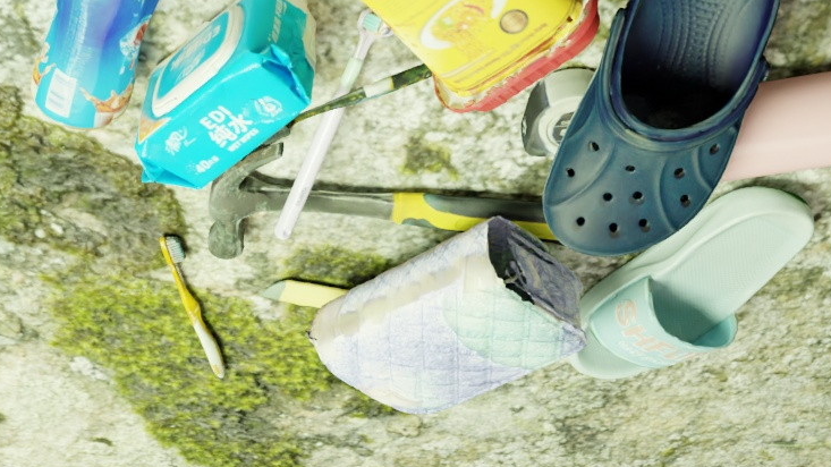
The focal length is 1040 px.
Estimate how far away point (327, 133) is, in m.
0.712
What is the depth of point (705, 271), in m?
0.808
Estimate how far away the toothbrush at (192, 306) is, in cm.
89.2
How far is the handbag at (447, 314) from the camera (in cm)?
81.7
